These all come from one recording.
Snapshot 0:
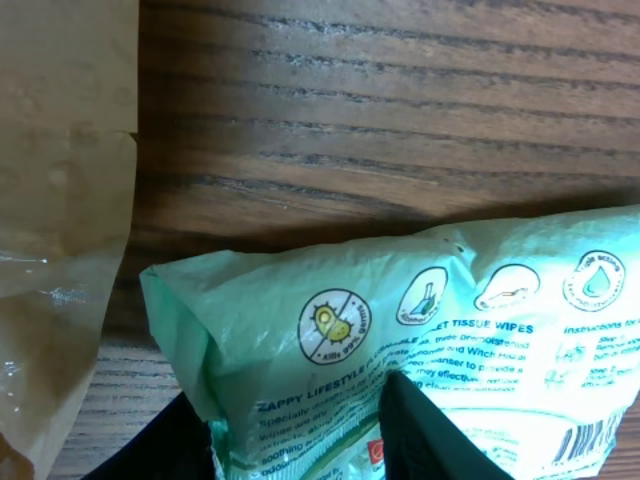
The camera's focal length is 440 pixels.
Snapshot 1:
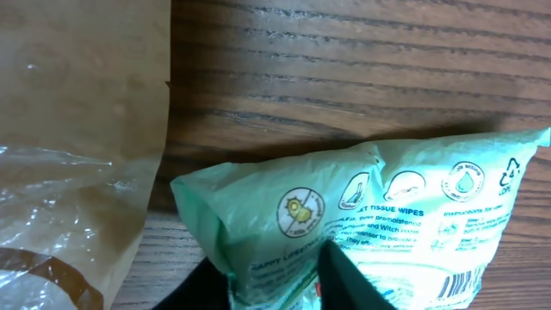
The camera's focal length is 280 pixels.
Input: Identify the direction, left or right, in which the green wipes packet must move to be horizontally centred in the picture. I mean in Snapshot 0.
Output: Left.
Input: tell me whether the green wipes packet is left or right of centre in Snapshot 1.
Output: Right.
